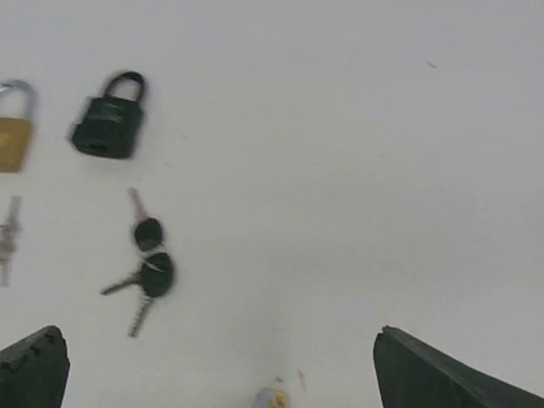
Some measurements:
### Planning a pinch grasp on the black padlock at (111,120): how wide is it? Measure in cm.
5.1 centimeters

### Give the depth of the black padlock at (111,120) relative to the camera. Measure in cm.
45.0 centimeters

